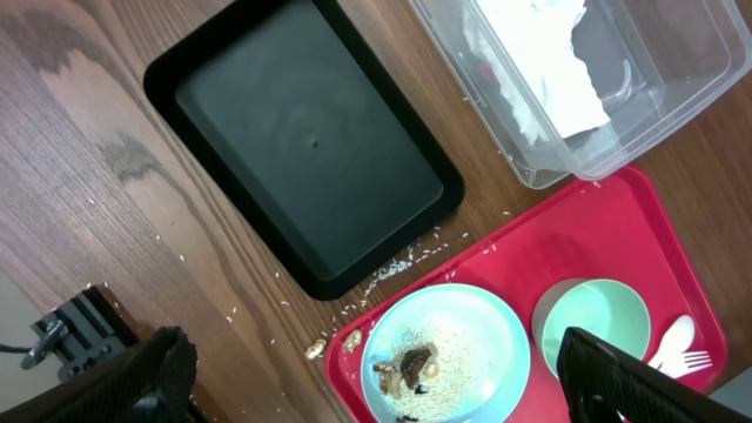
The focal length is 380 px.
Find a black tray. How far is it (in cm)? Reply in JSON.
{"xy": [277, 99], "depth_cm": 38.9}
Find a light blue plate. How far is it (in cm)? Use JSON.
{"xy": [476, 310], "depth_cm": 42.2}
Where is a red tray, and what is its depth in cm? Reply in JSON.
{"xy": [596, 233], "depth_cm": 43.4}
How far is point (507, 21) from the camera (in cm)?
37.8
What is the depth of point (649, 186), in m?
0.422
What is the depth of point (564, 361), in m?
0.093
